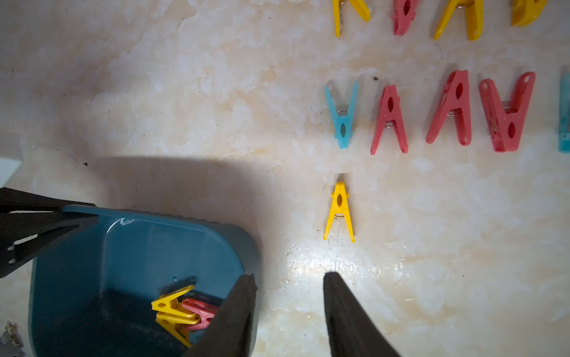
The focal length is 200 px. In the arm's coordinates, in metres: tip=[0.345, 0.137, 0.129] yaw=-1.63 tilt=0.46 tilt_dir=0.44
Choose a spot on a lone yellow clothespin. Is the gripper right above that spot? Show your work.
Lone yellow clothespin: pixel (339, 211)
Where the gripper would land: (312, 220)
Error right in the image ≈ 0.026 m
Error up in the image ≈ 0.013 m
Image right, in the arm's axes = (cos(yaw), sin(yaw)) = (cos(-1.63), sin(-1.63)) = (-0.059, -0.998)
Image up, in the arm's axes = (-sin(yaw), cos(yaw)) = (0.998, -0.059)
Move = error right × image right + error up × image up = 0.026 × (-0.059, -0.998) + 0.013 × (0.998, -0.059) = (0.011, -0.027) m
New position = tip + move = (0.345, 0.137) + (0.011, -0.027) = (0.356, 0.110) m
Length of the move = √(0.011² + (-0.027)²) = 0.029 m
Lined up (within 0.02 m)? 0.029 ≥ 0.02, so no
